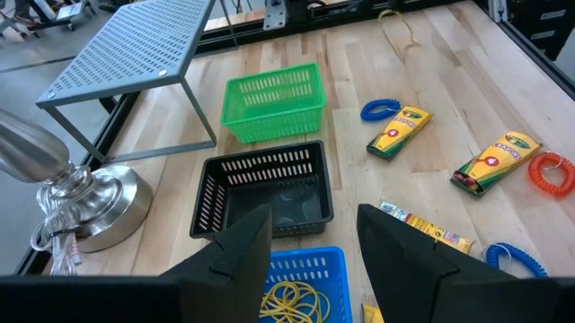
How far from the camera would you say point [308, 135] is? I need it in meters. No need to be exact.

0.44

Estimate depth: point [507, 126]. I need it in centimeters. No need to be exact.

38

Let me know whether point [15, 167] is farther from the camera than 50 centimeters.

nope

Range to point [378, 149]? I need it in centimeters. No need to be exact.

38

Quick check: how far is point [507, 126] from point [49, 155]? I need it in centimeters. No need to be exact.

56

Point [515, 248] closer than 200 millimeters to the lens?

nope

